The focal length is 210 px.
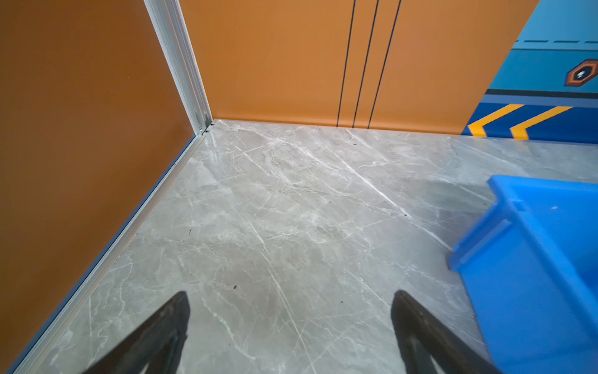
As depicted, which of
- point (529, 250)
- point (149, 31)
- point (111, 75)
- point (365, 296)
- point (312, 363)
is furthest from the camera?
point (149, 31)

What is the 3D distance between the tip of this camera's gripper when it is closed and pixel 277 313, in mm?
157

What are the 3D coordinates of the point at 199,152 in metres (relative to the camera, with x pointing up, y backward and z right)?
(0.057, -0.417, -0.188)

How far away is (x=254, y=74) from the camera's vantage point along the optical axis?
45.9 centimetres

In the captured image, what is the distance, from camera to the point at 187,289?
0.24 metres

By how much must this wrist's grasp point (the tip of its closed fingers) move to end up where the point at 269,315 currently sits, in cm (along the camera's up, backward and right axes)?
(-8.3, -13.3, -2.5)

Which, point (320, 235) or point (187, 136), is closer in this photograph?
point (320, 235)

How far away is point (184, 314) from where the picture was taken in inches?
3.50

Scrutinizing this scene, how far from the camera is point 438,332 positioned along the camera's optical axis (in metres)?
0.07

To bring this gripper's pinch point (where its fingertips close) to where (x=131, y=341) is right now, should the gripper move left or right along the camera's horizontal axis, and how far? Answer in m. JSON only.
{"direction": "left", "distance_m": 0.050}

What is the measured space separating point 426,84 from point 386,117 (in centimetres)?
9.0

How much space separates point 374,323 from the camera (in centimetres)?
21.9

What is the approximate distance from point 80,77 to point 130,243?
21.8cm

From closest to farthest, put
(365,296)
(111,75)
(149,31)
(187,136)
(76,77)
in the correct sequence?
(365,296)
(76,77)
(111,75)
(149,31)
(187,136)

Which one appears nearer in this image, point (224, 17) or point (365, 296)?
point (365, 296)

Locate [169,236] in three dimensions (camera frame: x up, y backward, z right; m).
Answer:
(-0.069, -0.293, -0.173)

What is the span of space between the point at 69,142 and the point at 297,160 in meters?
0.32

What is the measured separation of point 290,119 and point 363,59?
0.649 feet

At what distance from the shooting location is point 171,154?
0.46 meters

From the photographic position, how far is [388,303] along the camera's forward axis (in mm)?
231

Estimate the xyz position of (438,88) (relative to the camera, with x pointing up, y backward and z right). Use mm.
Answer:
(180, -423, 293)

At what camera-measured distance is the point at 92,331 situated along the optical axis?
0.719ft

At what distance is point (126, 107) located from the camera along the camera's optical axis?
0.35m

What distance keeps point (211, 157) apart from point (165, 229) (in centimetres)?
15.5

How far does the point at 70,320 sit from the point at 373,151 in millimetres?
483

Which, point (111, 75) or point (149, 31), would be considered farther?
point (149, 31)

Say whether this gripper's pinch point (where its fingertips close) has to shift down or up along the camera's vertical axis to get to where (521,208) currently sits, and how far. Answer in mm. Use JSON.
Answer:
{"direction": "up", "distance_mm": 31}
